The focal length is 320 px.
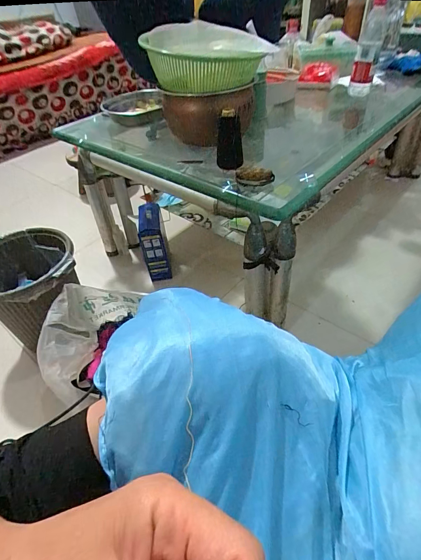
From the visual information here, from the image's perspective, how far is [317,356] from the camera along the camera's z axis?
0.50m

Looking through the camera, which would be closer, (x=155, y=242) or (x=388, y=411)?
(x=388, y=411)

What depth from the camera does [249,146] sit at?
36.33 inches

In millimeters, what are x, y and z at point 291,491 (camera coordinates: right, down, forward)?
(72, 187, 287)

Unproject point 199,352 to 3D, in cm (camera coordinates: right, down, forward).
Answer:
(-1.1, 6.8, 30.7)

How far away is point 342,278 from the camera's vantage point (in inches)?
39.81

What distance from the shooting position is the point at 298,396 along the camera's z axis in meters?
0.33

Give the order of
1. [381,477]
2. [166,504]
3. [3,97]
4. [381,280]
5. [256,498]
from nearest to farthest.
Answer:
[166,504] < [256,498] < [381,477] < [381,280] < [3,97]

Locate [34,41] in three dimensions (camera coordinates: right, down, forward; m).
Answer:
(-1.140, -1.551, 2.102)

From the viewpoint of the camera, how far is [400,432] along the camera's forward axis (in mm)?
331

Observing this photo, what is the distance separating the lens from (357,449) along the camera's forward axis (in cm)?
34.8

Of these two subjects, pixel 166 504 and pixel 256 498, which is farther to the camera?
pixel 256 498

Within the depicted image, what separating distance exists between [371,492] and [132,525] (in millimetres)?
272

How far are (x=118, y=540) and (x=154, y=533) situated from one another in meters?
0.01

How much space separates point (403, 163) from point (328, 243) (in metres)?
0.61

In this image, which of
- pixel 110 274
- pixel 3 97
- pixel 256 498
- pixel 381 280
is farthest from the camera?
pixel 3 97

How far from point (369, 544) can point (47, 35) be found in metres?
2.78

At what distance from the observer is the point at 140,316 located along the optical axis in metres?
0.36

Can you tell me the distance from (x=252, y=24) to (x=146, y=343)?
1.29 meters

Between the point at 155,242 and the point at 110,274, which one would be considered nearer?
the point at 155,242

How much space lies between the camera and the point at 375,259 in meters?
1.06

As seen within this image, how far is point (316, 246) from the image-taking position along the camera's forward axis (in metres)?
1.13

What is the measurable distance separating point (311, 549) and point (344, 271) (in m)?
0.86
